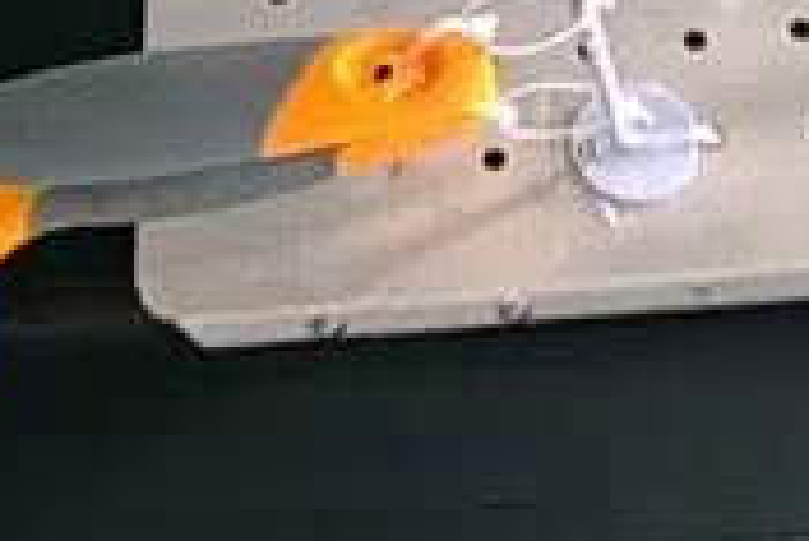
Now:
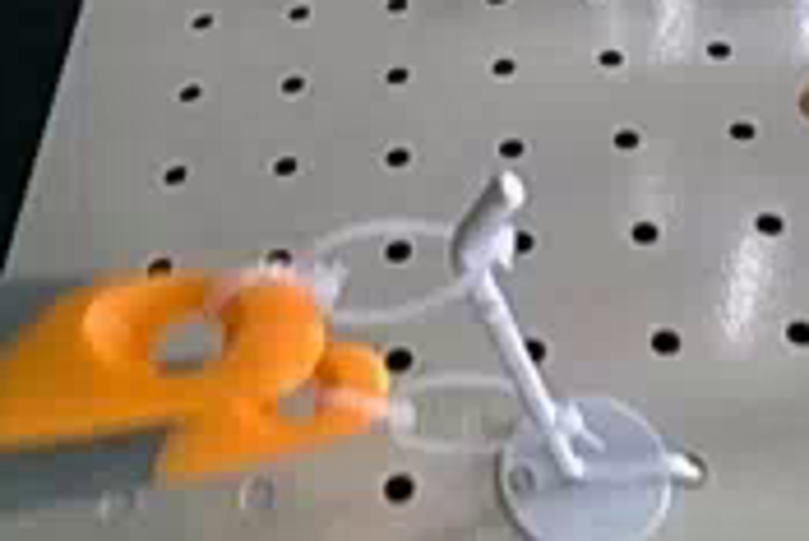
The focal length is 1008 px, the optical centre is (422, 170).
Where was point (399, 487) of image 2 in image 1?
[495, 158]
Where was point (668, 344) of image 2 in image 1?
[696, 41]
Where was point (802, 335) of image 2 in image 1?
[802, 31]
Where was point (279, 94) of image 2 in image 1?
out of view
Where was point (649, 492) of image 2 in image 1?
[682, 154]
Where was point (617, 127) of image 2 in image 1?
out of view
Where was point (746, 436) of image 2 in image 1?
[754, 111]
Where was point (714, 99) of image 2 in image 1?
out of view
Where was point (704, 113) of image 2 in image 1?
out of view
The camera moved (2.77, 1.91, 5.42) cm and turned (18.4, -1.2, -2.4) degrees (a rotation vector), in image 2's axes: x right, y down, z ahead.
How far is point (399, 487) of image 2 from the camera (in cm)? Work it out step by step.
Same point in image 1: (495, 158)
Lens distortion: small
Corrected for the turn = (495, 158) rotated by (-18.4, 1.2, 2.4) degrees = (514, 496)
Shift in x = 514 - 399 = 115 px
Pixels from centre = 514 - 422 = 92 px
Depth = (focal length × move right - pixels from centre × move ahead) / shift = (1008 × 2.77 - 92 × 5.42) / 115 = (2792.16 - 498.64) / 115 = 2293.52 / 115 = 19.9 cm
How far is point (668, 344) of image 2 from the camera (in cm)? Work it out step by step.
Same point in image 1: (696, 41)
Lens distortion: small
Corrected for the turn = (696, 41) rotated by (-18.4, 1.2, 2.4) degrees = (721, 380)
Shift in x = 721 - 668 = 53 px
Pixels from centre = 721 - 422 = 299 px
Depth = (focal length × move right - pixels from centre × move ahead) / shift = (1008 × 2.77 - 299 × 5.42) / 53 = (2792.16 - 1620.58) / 53 = 1171.58 / 53 = 22.1 cm
